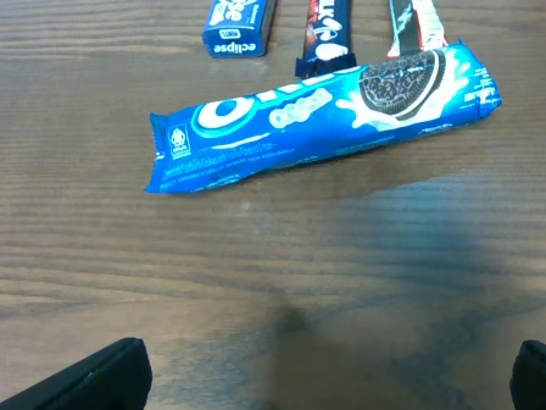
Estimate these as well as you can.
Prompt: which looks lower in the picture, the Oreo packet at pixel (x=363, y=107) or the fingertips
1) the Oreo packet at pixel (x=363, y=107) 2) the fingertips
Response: 2) the fingertips

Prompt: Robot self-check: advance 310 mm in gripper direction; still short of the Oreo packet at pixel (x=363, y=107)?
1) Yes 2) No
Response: 2) No

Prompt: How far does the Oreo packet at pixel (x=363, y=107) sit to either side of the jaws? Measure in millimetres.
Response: right by 19 mm

